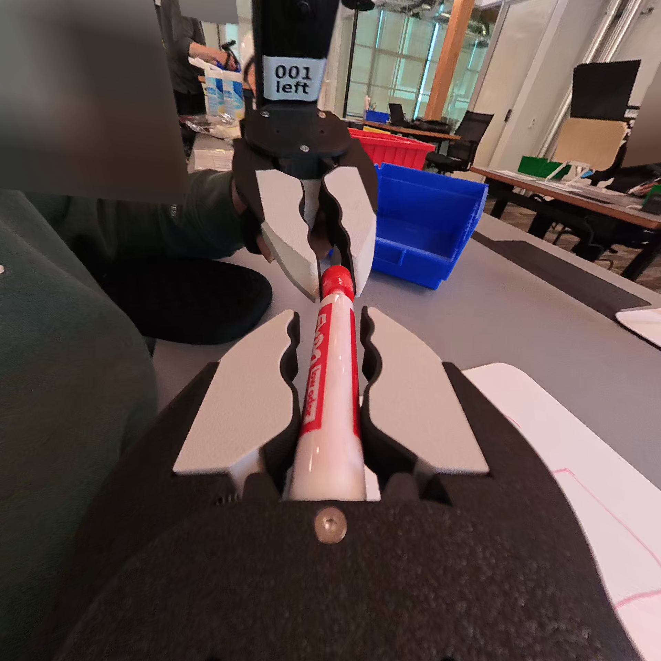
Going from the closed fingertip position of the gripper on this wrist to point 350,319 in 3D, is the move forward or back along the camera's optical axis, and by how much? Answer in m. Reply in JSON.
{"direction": "back", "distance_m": 0.026}

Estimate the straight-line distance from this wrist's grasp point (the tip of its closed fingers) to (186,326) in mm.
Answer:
163

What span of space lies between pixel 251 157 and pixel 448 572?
213 millimetres

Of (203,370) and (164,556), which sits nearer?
(164,556)

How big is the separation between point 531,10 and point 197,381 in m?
6.308

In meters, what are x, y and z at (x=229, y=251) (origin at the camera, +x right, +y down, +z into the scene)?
(-0.122, -0.095, 0.333)

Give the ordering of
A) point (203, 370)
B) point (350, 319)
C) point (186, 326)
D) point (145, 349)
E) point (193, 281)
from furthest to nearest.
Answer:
point (193, 281)
point (186, 326)
point (145, 349)
point (350, 319)
point (203, 370)

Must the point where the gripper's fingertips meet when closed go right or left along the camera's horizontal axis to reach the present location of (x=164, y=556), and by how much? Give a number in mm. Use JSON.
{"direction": "left", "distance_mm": 27}

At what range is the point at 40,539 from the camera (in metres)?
0.108

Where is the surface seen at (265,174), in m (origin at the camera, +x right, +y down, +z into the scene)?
(-0.041, -0.098, 0.174)

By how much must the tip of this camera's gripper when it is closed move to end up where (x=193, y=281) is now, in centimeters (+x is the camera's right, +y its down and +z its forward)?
(-14.7, -4.5, 15.5)

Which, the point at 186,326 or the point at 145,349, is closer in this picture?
the point at 145,349

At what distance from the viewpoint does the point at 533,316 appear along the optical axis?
14.30 inches

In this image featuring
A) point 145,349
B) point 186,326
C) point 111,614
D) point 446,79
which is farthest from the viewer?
point 446,79

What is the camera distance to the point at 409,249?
1.159 feet

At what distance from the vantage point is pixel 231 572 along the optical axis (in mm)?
44

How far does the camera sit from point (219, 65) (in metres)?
1.828

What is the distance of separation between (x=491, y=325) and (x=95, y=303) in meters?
0.383

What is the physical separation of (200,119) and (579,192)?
6.720 ft

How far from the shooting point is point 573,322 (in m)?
0.364

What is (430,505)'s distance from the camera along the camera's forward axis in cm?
5.2

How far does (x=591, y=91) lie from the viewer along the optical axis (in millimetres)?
1440

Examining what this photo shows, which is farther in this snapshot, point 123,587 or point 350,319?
point 350,319

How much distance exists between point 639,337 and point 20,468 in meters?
0.579

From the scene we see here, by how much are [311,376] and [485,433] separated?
0.052 metres

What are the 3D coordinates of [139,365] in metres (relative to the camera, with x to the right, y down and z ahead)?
(-0.136, 0.025, 0.197)

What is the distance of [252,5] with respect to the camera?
147 mm
